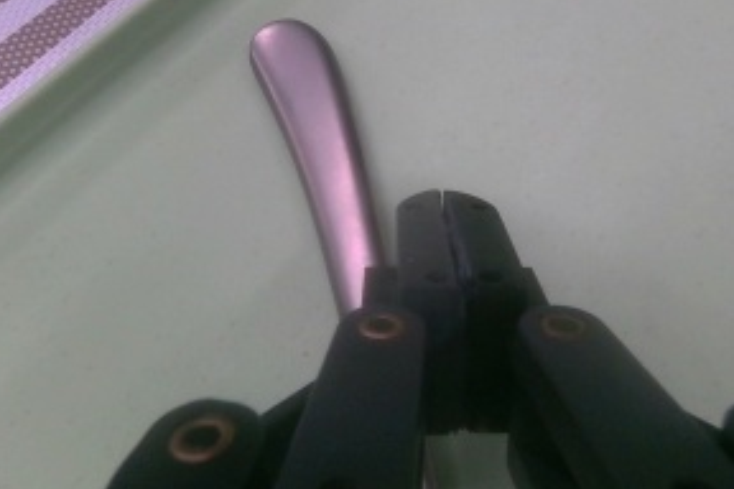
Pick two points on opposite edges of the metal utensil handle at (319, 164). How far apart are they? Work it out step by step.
True size ≈ 1.4 cm
Edges: (298, 172), (358, 150)
Size in pixels = √((358 − 298)² + (172 − 150)²) = 64 px
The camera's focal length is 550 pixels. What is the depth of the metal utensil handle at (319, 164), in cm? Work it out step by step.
Depth = focal length × true size / size in pixels = 550 × 1.4 / 64 = 12.0 cm
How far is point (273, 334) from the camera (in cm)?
10.8
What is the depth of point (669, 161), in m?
0.12
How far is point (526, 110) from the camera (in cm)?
12.4
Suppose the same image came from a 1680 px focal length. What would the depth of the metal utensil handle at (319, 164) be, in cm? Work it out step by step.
Depth = focal length × true size / size in pixels = 1680 × 1.4 / 64 = 36.8 cm
